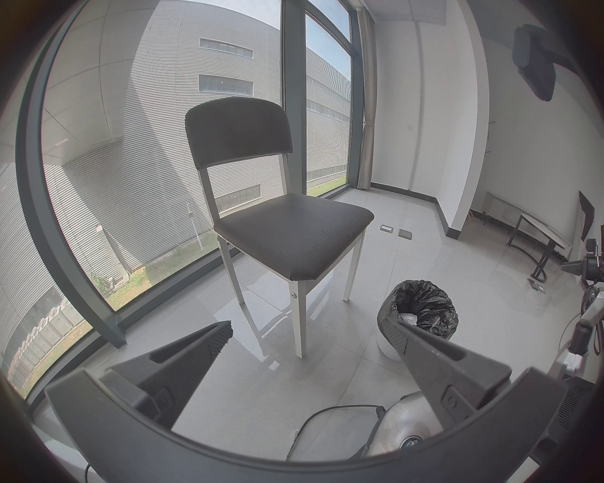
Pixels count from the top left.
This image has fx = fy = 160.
est. distance the surface at <250, 217> to the surface at <344, 283>:
23.6 inches
the surface at <237, 145> vs the surface at <203, 296> farther:
the surface at <203, 296>
z offset the surface at <153, 257> from the surface at <250, 217>:
7.4 inches
lens-to-surface at <344, 283> distance:
32.6 inches
the surface at <379, 191> camera depth:
95.1 inches
